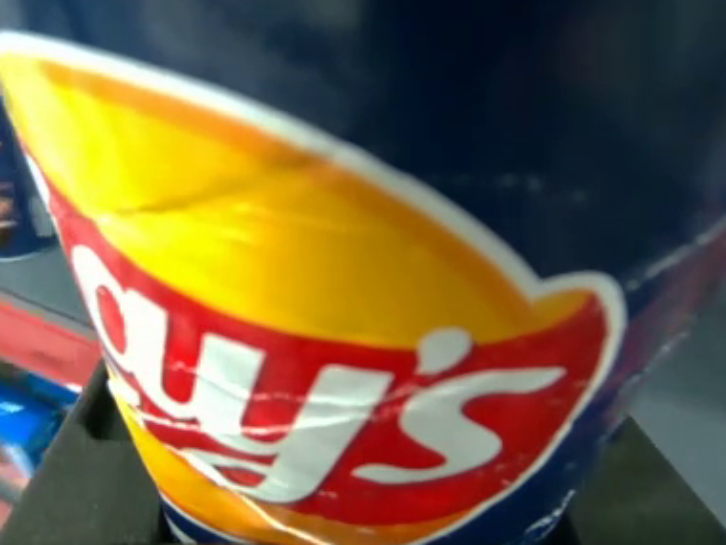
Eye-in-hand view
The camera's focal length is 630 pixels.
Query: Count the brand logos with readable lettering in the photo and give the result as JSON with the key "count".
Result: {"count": 1}
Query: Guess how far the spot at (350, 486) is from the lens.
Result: 63 mm or so.
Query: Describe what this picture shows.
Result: A close-up of a shiny, creased navy Lay's package with a yellow and red logo, seen above the dark gripper, with a few blurry objects in the background at the left.
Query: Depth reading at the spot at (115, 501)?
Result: Estimated at 76 mm.
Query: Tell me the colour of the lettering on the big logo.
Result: White
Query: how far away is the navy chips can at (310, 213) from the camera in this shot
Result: The navy chips can at (310, 213) sits about 42 mm away.
